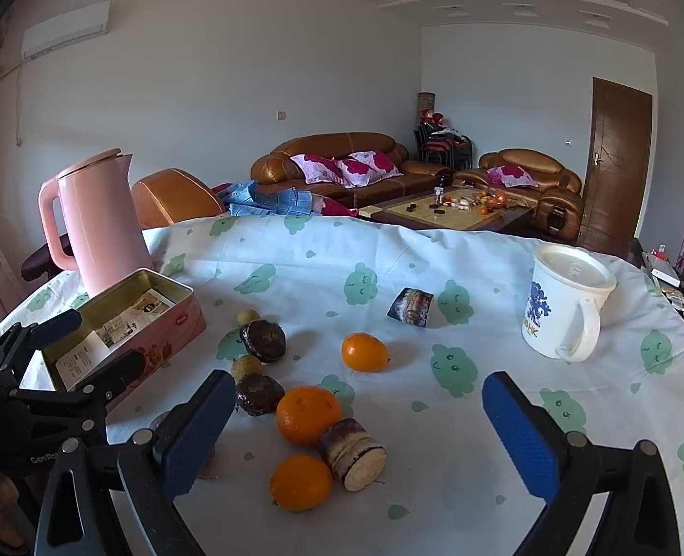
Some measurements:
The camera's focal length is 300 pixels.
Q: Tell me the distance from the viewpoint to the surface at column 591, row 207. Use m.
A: Approx. 2.788 m.
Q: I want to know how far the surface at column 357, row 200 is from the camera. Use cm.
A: Approx. 235.9 cm.
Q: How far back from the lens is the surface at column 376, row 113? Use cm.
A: Approx. 343.3 cm.
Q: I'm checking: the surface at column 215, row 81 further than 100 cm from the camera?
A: Yes.
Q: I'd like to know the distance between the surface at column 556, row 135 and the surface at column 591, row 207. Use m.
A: Approx. 1.042 m.
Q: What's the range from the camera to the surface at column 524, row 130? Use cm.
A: Approx. 305.7 cm.
